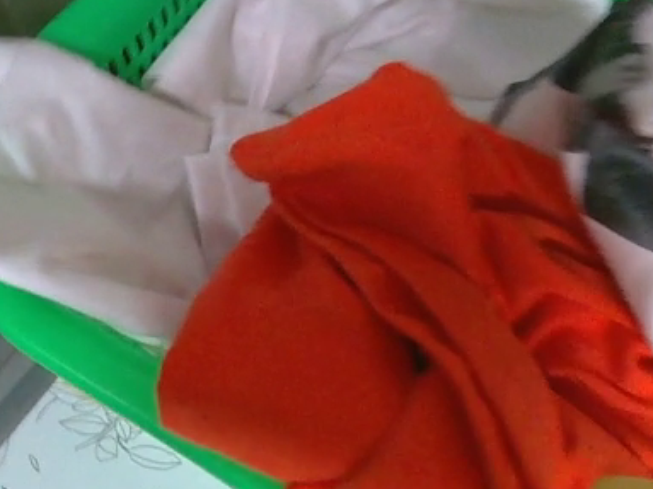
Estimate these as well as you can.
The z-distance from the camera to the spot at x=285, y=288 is 0.159 meters.
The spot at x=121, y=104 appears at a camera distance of 0.216 meters.
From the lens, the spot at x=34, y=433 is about 0.253 meters away.
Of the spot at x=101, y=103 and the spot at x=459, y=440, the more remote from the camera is the spot at x=101, y=103.
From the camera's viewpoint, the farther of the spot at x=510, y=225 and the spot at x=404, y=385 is the spot at x=510, y=225.
